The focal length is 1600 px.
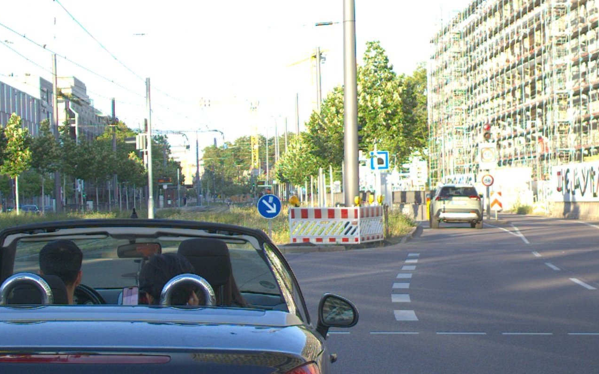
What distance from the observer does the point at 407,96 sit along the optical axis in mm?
46695

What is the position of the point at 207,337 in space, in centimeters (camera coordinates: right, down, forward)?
(-31, 50, 539)

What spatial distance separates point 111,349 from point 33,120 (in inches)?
2905

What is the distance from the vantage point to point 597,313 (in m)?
19.9

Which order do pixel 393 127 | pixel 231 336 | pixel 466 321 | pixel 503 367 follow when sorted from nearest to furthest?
pixel 231 336, pixel 503 367, pixel 466 321, pixel 393 127

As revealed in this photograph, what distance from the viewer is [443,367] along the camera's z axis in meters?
13.8

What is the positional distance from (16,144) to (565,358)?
55.0 metres

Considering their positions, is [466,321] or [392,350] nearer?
[392,350]

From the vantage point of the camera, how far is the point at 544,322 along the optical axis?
18.5 meters

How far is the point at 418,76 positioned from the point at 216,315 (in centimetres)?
4167

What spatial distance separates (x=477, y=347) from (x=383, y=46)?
3240cm

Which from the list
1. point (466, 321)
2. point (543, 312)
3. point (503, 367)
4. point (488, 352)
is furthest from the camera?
point (543, 312)

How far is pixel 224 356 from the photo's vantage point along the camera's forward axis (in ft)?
16.6

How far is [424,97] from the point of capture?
4736 centimetres

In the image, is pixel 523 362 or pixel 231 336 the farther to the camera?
pixel 523 362

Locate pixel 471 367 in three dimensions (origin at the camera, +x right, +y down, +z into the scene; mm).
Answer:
(1468, 1533, 13696)

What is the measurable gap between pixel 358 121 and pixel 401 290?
23.1 meters

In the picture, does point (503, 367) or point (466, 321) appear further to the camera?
point (466, 321)

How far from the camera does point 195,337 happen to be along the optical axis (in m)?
5.37

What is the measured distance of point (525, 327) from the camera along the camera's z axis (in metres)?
17.8

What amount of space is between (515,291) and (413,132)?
23.1 metres

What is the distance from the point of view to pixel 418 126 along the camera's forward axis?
153 ft

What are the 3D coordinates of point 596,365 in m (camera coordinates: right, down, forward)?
(2.61, 1.56, 14.08)
